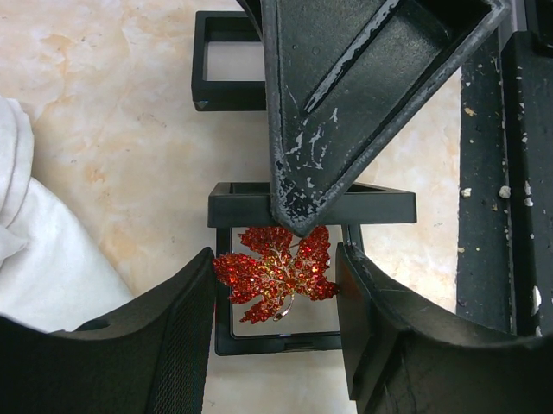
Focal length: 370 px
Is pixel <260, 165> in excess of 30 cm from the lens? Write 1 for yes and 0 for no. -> 0
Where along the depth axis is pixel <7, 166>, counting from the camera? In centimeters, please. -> 17.3
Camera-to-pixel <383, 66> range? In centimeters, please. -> 10.5
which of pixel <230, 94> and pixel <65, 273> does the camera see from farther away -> pixel <230, 94>
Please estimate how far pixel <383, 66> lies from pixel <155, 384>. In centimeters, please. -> 9.6
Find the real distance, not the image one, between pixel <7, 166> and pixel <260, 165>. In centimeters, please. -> 12.5
